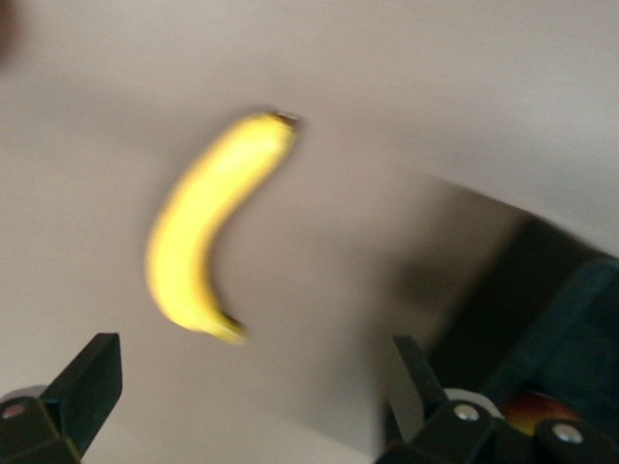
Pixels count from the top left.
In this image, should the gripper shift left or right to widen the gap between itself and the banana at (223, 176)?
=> Right.
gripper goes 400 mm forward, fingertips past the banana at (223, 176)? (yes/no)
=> Yes.
